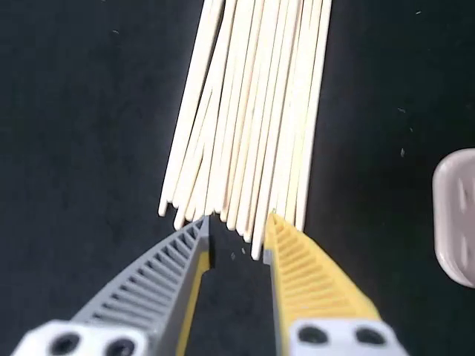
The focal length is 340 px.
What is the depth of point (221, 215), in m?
0.219
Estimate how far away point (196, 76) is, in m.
0.230
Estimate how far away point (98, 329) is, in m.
0.074
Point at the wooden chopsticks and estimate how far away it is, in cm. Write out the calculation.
Position in the image: (252, 111)
Opposite edges: (179, 115), (314, 132)
Apparent size = √((314 - 179)² + (132 - 115)²) = 136 px
Real size ≈ 8.9 cm
Depth = focal length × real size / apparent size = 340 × 8.9 / 136 = 22.2 cm
